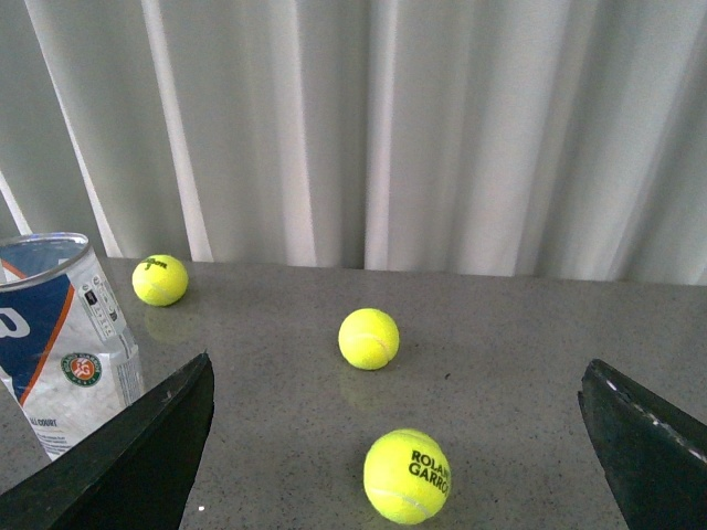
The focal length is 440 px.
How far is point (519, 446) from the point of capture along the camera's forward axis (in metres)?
0.412

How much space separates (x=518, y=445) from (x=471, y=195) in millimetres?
369

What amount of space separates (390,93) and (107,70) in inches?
15.02

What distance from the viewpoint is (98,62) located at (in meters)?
0.575

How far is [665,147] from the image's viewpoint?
1.945 ft

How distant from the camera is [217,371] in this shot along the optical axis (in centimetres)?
49.8

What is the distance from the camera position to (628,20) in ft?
1.714

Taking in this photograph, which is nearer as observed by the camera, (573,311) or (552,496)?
(552,496)

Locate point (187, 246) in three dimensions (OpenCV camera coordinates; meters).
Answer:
(-0.283, -0.040, 0.744)

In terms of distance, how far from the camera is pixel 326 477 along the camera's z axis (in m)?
0.379

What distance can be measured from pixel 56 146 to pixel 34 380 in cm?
54.1

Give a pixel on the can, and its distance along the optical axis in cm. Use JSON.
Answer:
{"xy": [61, 342], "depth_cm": 25.1}

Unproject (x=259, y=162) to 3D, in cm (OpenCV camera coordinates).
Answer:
(-14.3, -16.2, 66.2)

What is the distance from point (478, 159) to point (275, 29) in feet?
1.042

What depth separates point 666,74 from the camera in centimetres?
52.5

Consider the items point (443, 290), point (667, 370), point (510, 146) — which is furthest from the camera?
point (443, 290)

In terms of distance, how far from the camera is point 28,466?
38.5 cm

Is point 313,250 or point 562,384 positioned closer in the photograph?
point 562,384
